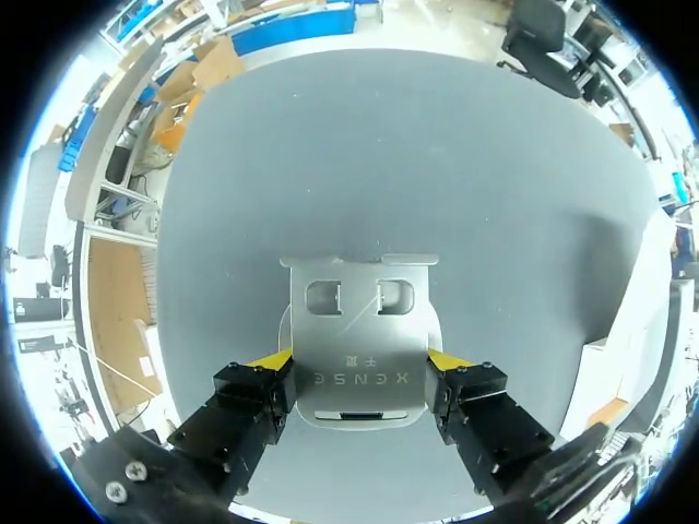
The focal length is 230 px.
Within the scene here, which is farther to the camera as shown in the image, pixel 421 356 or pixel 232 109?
pixel 232 109

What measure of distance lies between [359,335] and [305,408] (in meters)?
0.047

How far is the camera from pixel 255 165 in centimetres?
21.1

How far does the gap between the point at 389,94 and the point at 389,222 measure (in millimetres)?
164

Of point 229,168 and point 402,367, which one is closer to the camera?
point 402,367

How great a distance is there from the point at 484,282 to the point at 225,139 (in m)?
0.334

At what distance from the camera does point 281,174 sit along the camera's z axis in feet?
0.685

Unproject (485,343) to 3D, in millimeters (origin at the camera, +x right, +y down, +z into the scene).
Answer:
(120, 70, 189)

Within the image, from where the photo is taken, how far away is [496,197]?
0.647 feet

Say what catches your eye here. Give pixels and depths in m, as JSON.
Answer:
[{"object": "dark table", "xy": [381, 165], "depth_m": 0.204}, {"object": "metal phone stand", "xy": [356, 329], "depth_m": 0.097}]

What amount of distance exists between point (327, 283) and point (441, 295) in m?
0.128

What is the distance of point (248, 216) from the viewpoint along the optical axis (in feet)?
0.679

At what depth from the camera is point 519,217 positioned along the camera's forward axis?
0.195 m

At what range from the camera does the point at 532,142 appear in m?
0.199

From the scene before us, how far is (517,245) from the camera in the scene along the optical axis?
0.193 m

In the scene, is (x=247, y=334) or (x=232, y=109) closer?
(x=247, y=334)

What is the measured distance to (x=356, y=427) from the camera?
0.313 ft

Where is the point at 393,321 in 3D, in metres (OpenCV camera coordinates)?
(0.015, 0.022, 0.098)
